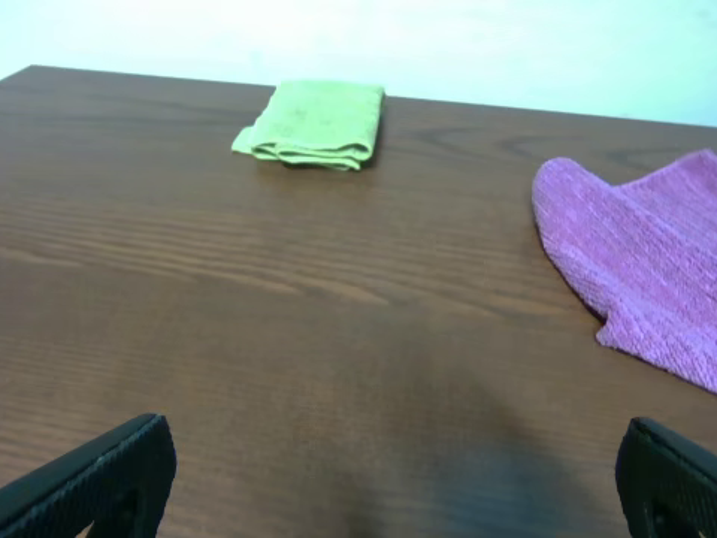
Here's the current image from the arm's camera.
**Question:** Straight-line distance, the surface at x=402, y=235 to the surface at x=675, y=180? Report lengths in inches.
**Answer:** 10.7

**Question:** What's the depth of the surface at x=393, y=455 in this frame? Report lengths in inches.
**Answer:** 9.7

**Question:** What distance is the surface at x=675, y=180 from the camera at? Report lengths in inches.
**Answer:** 17.0

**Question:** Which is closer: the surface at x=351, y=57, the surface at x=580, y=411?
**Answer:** surface at x=580, y=411

